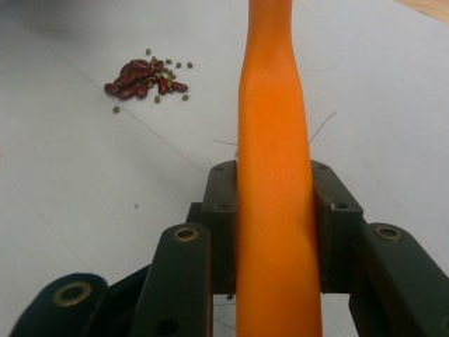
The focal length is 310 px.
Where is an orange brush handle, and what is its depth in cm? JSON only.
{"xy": [277, 246], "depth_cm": 8.1}
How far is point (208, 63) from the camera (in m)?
0.270
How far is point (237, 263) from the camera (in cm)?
8.1
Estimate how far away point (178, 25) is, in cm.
29.4
